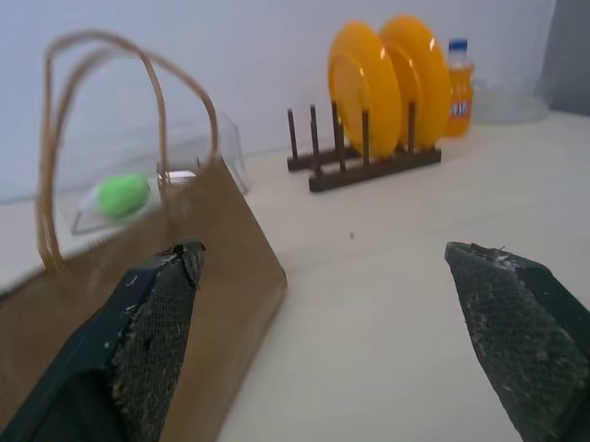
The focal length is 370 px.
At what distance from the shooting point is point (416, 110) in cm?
48.7

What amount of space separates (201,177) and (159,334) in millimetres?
180

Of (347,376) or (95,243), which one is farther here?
(347,376)

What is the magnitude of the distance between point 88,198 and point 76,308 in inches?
15.57

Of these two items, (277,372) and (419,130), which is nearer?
(277,372)

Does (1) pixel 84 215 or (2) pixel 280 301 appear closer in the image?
(2) pixel 280 301

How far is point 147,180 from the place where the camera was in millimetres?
505

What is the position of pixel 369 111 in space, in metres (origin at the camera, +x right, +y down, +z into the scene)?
(0.094, -0.143, 0.464)

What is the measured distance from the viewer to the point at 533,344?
0.07 m

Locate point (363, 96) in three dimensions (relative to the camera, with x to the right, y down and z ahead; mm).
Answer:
(87, -163, 463)

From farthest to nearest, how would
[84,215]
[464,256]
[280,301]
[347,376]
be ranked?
[84,215], [280,301], [347,376], [464,256]

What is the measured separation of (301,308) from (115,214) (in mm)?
321

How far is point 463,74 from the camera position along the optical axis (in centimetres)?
57.1

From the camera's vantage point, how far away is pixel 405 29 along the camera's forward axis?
0.47m

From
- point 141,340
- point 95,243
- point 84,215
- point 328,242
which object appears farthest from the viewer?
point 84,215

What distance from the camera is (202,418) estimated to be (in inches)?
7.94

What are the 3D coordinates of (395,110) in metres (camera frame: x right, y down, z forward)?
(0.121, -0.139, 0.441)

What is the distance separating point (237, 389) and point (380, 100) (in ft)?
1.18

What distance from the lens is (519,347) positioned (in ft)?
0.23

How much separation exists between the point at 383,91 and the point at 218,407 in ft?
1.24

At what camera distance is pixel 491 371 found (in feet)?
0.27

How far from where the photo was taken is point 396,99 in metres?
0.43

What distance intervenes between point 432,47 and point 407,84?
52 mm
